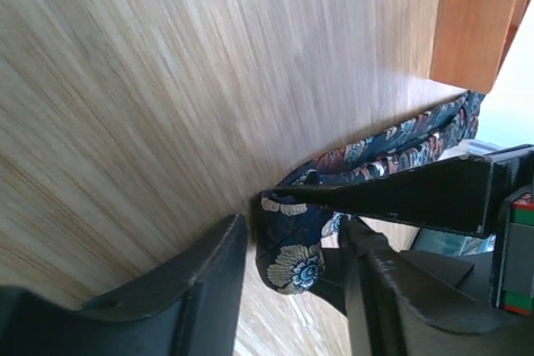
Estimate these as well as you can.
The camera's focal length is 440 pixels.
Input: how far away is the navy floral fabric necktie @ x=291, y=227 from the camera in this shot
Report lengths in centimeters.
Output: 14.4
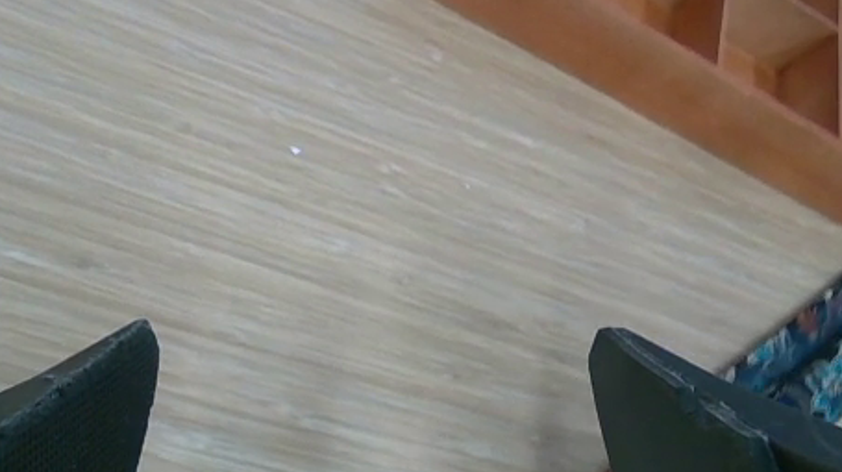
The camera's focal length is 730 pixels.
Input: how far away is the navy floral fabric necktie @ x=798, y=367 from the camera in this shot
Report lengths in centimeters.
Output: 38.2
